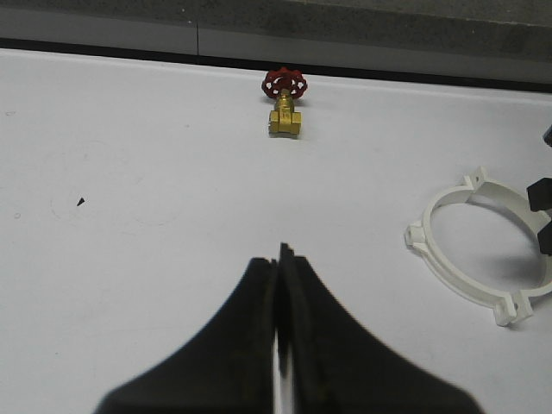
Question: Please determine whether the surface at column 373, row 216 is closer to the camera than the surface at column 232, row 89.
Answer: Yep.

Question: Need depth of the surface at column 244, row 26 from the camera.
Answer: Approx. 50.0 cm.

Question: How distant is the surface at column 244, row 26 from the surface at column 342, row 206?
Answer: Approx. 24.8 cm.

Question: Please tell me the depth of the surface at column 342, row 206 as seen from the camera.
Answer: Approx. 41.2 cm.

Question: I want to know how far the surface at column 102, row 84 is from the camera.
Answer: Approx. 49.2 cm.

